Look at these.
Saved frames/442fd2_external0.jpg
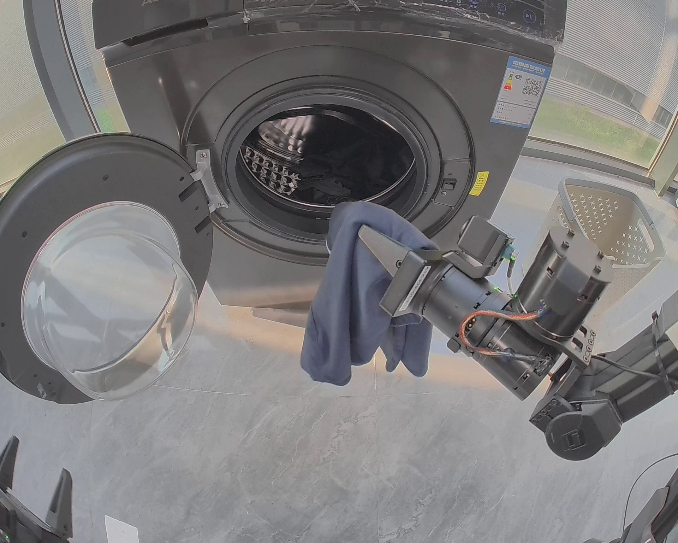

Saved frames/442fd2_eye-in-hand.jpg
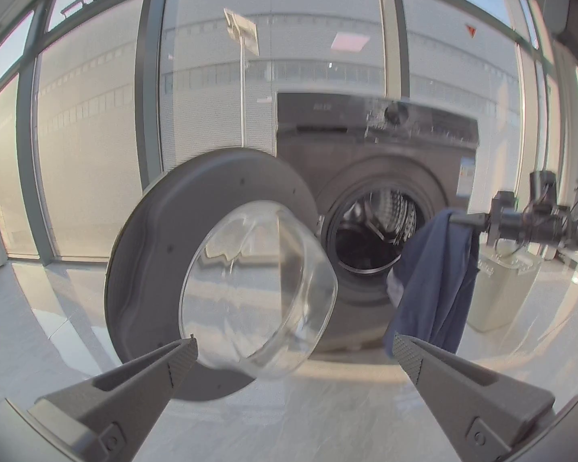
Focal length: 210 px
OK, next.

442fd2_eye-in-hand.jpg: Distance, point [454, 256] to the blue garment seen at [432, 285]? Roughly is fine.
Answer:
7 centimeters
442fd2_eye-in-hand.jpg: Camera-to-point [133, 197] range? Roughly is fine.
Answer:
111 centimeters
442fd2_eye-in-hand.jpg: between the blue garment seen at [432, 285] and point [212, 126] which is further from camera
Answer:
point [212, 126]
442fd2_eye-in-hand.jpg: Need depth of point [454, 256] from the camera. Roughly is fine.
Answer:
35 centimeters
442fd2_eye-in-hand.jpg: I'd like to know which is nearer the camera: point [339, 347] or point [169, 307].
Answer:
point [169, 307]
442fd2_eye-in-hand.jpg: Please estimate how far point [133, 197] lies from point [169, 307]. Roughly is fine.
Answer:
125 centimeters
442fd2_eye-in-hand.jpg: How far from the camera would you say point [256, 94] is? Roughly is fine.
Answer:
108 centimeters
